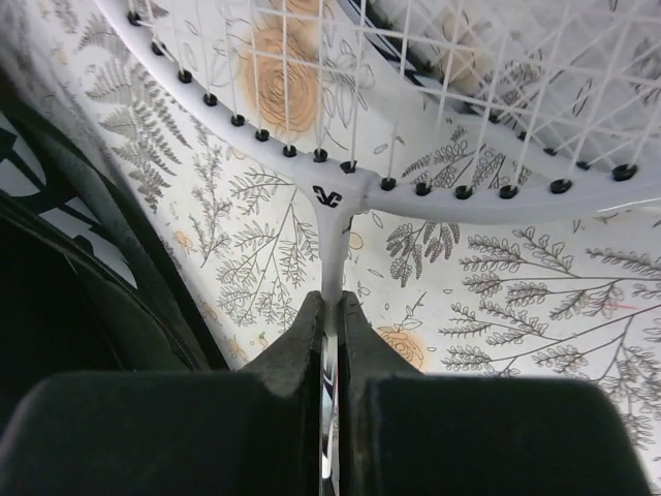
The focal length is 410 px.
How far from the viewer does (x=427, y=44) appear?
132 mm

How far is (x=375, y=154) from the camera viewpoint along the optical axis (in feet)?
0.537

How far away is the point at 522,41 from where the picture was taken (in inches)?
4.63

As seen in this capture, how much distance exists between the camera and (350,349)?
0.298 feet

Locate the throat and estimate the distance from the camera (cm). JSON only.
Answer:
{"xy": [333, 207], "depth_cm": 11.6}

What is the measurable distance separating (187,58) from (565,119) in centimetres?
17.2

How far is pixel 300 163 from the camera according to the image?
0.117 m

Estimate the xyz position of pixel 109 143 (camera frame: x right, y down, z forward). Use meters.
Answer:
(-0.157, -0.076, 0.279)

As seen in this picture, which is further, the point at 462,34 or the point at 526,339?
the point at 526,339

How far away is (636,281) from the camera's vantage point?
130 millimetres

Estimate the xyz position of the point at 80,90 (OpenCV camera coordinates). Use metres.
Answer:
(-0.172, -0.109, 0.270)

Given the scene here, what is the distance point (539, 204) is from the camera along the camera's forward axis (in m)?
0.103

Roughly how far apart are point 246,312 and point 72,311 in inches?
7.81

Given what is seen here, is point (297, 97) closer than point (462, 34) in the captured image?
No

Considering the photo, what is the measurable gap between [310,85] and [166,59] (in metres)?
0.063

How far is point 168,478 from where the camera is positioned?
0.029 meters

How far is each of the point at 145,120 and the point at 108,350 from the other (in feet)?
0.815

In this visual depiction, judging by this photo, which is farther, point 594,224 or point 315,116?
point 315,116
